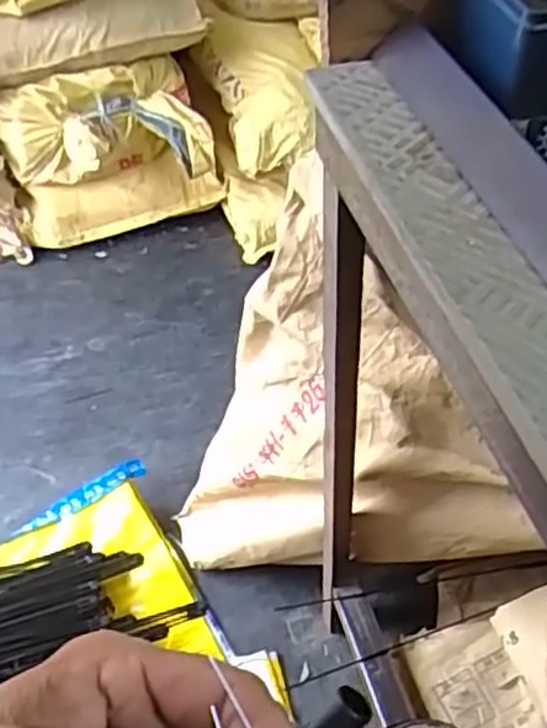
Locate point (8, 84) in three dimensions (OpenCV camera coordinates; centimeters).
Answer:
(-48.3, -50.9, 154.3)

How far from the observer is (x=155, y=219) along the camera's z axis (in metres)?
1.730

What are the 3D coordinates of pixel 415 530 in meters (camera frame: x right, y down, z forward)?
(0.163, 0.191, 0.887)

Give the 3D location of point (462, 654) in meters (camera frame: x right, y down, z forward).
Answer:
(0.231, 0.357, 0.930)

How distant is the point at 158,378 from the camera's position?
1469mm

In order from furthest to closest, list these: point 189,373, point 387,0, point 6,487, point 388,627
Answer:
point 189,373, point 6,487, point 388,627, point 387,0

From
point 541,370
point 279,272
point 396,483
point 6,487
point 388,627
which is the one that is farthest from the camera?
point 6,487

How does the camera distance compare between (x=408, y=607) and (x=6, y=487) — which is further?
(x=6, y=487)

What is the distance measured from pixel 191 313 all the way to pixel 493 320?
1270 mm

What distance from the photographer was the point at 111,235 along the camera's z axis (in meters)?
1.725

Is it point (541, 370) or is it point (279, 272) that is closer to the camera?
point (541, 370)

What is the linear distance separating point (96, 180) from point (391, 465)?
3.507ft

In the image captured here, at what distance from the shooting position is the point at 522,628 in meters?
0.871

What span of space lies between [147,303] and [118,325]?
0.270 feet

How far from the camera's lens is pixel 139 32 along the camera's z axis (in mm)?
1523

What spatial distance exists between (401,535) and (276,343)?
0.267m

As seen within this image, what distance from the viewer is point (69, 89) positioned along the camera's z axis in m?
1.565

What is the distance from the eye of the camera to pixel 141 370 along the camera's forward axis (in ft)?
4.898

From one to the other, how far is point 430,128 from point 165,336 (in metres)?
1.119

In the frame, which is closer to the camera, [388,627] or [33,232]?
[388,627]

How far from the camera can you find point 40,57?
4.971 ft

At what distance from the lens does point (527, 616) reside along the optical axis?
87.2cm

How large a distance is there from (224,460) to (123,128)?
2.798 ft
